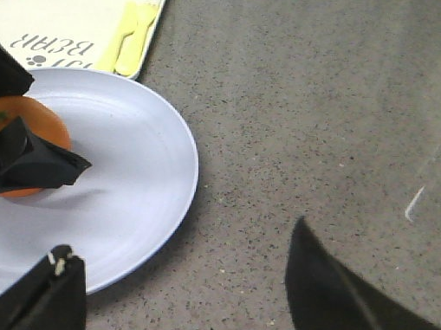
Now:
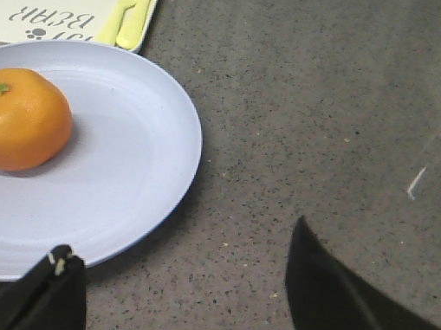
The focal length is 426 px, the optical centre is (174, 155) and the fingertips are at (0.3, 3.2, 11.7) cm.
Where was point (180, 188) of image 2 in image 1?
[177, 214]
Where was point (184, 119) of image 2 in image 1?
[181, 144]
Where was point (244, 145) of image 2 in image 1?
[241, 170]
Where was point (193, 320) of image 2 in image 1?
out of view
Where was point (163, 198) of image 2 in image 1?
[160, 224]
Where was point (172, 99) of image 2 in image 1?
[169, 124]
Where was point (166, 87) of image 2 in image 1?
[163, 112]
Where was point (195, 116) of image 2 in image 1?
[192, 141]
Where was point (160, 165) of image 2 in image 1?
[158, 190]
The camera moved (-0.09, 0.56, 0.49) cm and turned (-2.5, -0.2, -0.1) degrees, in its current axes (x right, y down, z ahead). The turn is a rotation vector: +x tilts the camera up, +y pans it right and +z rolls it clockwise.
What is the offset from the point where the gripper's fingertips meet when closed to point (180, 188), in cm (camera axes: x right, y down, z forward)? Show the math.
In image 1: (177, 214)
Lens distortion: small
With the camera's turn undone = (177, 214) rotated by (2.5, 0.2, 0.1) degrees = (178, 195)
Disparity in y = 195 - 188 = 7 px, too small to triangulate
Depth ≈ 28.4 cm
Right of the camera = (x - centre x) · depth / focal length = (180 - 174) · 28.4 / 426 = 0.4 cm
Down from the camera = (y - centre y) · depth / focal length = (188 - 155) · 28.4 / 426 = 2.2 cm
From the fingertips = (right, down, depth) - fingertips = (0.4, 2.2, 28.4) - (0.3, 3.2, 11.7) = (0.1, -1.0, 16.7) cm
Between the fingers? no
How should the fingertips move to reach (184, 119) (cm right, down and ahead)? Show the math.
In image 1: (181, 144)
Lens distortion: small
With the camera's turn undone = (181, 144) rotated by (2.5, 0.2, 0.1) degrees = (183, 125)
Disparity in y = 125 - 119 = 6 px, too small to triangulate
Depth ≈ 33.2 cm
Right of the camera = (x - centre x) · depth / focal length = (184 - 174) · 33.2 / 426 = 0.8 cm
Down from the camera = (y - centre y) · depth / focal length = (119 - 155) · 33.2 / 426 = -2.8 cm
From the fingertips = (right, down, depth) - fingertips = (0.8, -2.8, 33.2) - (0.3, 3.2, 11.7) = (0.5, -6.0, 21.5) cm
Between the fingers? no
